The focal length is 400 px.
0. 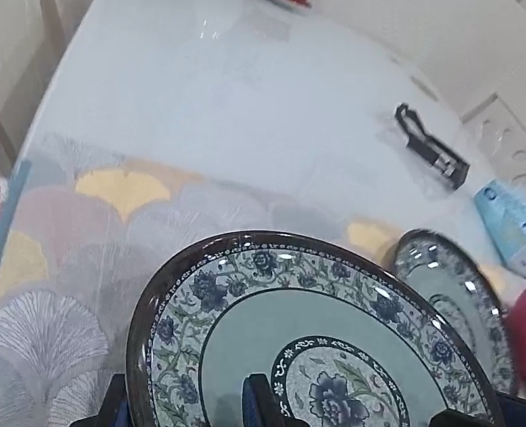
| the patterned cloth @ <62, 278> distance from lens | 17.1 cm |
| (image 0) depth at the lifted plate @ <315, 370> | 15.6 cm |
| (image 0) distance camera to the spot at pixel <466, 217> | 49.2 cm |
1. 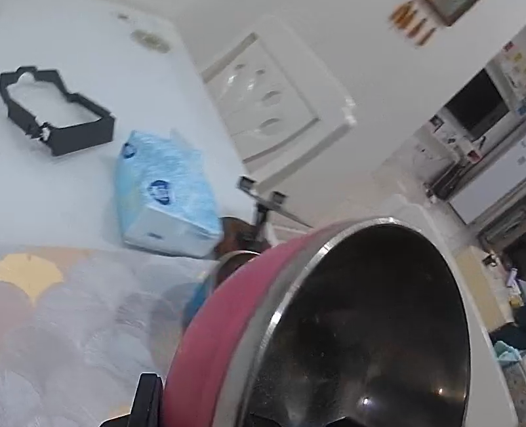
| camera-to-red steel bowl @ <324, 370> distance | 15.2 cm |
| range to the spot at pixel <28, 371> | 22.7 cm |
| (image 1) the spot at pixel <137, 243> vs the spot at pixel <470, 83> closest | The spot at pixel <137, 243> |
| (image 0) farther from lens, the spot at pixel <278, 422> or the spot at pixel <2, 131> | The spot at pixel <2, 131> |
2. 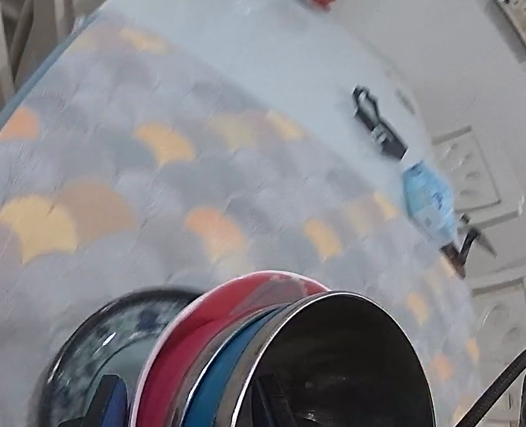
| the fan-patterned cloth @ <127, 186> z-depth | 29.2 cm |
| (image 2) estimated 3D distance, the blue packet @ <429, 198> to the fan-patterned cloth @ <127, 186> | 51.7 cm |
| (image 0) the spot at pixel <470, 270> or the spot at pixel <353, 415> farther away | The spot at pixel <470, 270> |
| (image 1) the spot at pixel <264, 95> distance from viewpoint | 73.9 cm |
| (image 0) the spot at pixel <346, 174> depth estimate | 38.7 cm |
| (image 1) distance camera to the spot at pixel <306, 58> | 69.7 cm |
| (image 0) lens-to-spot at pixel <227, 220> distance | 25.0 cm |
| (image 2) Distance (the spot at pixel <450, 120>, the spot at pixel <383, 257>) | 82.9 cm |
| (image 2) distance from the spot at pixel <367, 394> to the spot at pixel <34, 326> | 18.3 cm |
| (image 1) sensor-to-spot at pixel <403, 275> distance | 13.8 cm |
